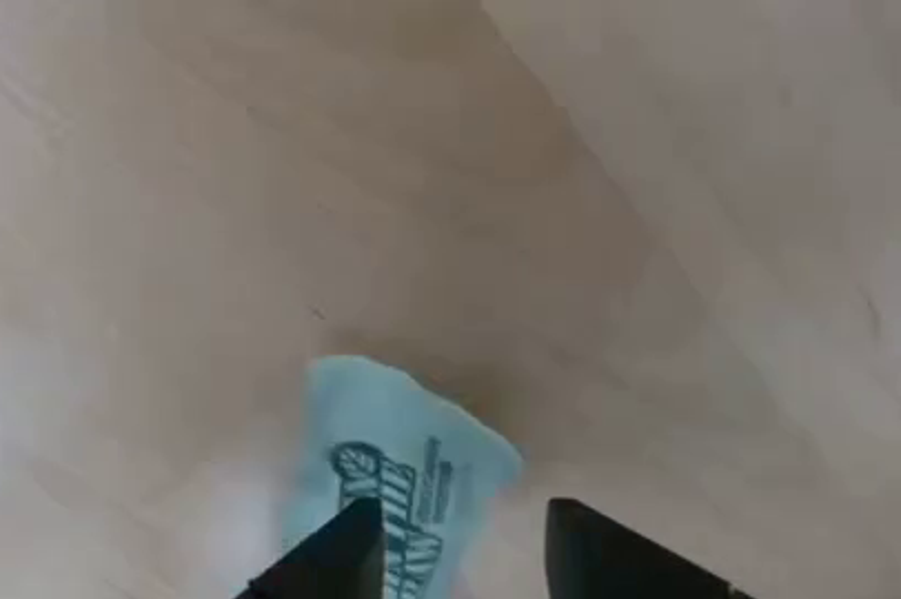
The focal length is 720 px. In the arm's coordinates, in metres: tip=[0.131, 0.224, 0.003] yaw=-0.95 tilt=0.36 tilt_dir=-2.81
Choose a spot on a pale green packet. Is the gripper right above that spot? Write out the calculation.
Pale green packet: at (400, 500)
Where the gripper would land: (465, 449)
Offset right in the picture ~ -0.011 m
Offset up in the picture ~ -0.013 m
Picture right, in the arm's axes = (cos(yaw), sin(yaw)) = (cos(-0.95), sin(-0.95)) = (0.582, -0.813)
Picture up, in the arm's axes = (-sin(yaw), cos(yaw)) = (0.813, 0.582)
Move = offset right * picture right + offset up * picture up = -0.011 * (0.582, -0.813) + (-0.013) * (0.813, 0.582) = (-0.017, 0.001) m
Goal = tip + move = (0.131, 0.224) + (-0.017, 0.001) = (0.114, 0.225) m
Distance to move = sqrt((-0.017)**2 + 0.001**2) = 0.017 m
Lined up (within 0.02 m)? 0.017 < 0.02, so yes
